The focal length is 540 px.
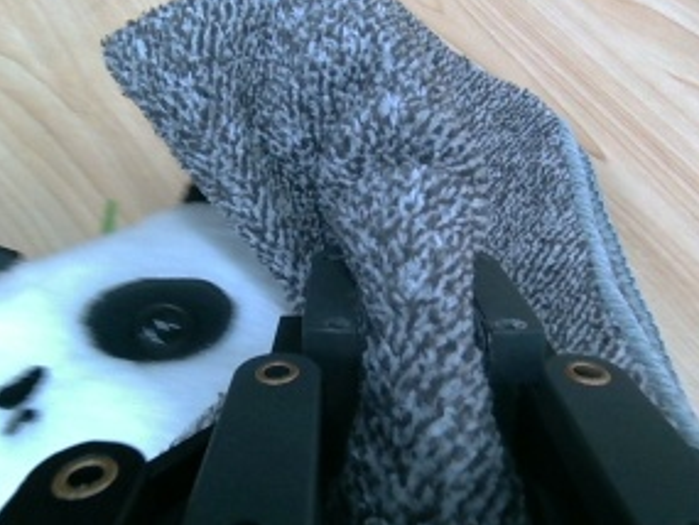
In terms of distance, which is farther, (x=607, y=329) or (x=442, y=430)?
(x=607, y=329)

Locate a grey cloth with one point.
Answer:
(388, 172)

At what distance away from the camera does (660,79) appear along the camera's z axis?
20.7cm

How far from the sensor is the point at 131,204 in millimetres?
214

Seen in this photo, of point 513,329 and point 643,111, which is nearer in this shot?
point 513,329

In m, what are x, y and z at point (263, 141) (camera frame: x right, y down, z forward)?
(-0.017, -0.024, 0.107)

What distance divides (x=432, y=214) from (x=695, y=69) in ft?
0.610

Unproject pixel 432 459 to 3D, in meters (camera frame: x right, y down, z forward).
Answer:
(0.011, 0.026, 0.071)

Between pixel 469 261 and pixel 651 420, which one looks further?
pixel 469 261

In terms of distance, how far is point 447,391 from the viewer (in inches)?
2.89

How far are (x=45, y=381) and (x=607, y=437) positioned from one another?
0.338 feet

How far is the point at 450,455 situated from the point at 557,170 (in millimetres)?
106

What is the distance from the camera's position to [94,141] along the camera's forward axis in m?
0.224

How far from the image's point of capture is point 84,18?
0.241 metres

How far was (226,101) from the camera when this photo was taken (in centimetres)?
10.8

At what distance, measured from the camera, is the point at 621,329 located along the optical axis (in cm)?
11.8

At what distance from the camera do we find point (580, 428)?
6.1 centimetres

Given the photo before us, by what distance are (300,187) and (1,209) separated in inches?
7.01
